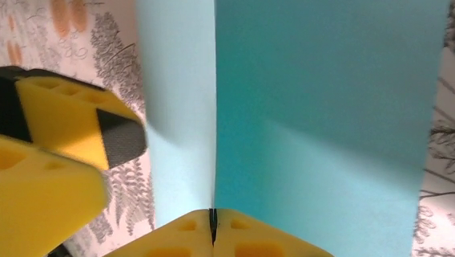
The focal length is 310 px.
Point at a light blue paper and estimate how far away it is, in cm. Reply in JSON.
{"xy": [332, 10], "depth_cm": 9.9}
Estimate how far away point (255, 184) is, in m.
0.14
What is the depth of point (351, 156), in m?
0.11
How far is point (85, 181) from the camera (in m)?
0.09
